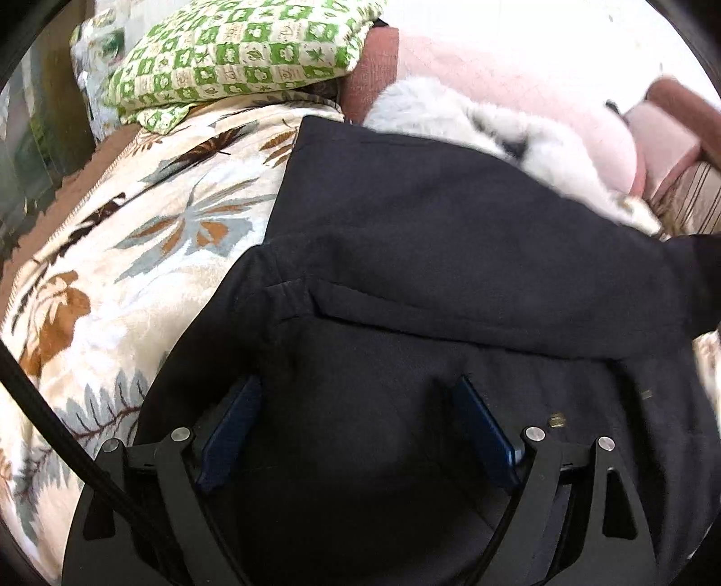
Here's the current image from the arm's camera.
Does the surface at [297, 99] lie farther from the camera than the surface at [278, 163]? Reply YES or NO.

YES

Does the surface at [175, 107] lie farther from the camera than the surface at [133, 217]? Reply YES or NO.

YES

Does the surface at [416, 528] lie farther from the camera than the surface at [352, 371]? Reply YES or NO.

NO

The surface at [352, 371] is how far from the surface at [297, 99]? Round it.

48 cm

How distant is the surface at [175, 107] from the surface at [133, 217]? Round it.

30 cm

